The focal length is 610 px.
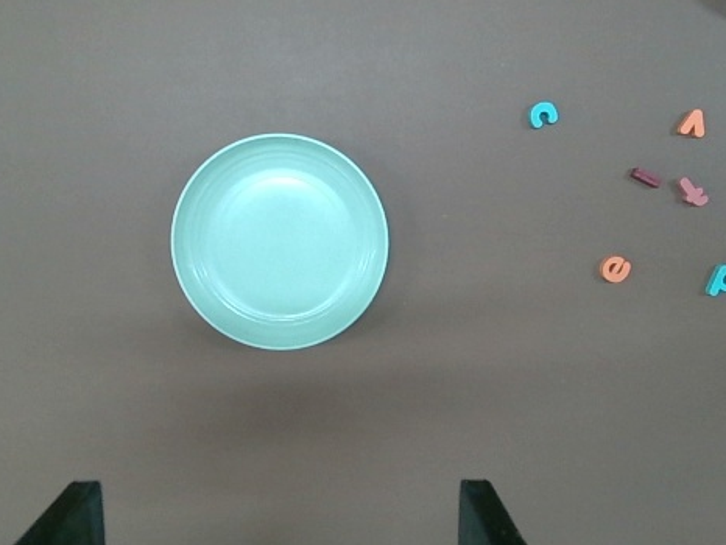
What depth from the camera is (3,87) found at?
526 millimetres

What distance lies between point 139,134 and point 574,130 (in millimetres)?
404

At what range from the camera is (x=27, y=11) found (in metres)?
0.517

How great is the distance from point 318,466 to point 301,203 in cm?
26.4

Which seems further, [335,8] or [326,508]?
[326,508]

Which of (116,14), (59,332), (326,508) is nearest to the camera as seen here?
(116,14)

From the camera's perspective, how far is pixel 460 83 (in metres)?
0.559

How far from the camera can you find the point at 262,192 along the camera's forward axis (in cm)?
55.5

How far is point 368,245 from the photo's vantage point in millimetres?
561

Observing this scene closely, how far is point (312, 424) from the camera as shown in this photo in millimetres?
599

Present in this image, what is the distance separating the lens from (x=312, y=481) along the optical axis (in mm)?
609

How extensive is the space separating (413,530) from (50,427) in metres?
0.381

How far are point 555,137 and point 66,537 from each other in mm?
542

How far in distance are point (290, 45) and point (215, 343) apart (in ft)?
0.944

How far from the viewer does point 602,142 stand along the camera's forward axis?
1.897 ft

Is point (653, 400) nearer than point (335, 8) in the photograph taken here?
No

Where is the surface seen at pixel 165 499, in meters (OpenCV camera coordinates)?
(-0.200, 0.230, 0.600)

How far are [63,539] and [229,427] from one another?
48.5cm

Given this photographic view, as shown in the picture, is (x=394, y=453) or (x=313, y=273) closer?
(x=313, y=273)

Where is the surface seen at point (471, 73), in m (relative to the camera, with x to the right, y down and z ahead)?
(0.099, -0.182, 0.558)

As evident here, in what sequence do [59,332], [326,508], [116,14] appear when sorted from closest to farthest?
[116,14], [59,332], [326,508]

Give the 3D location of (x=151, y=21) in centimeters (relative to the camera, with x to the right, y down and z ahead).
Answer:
(-19.1, -22.7, 52.8)

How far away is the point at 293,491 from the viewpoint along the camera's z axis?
60.9 centimetres
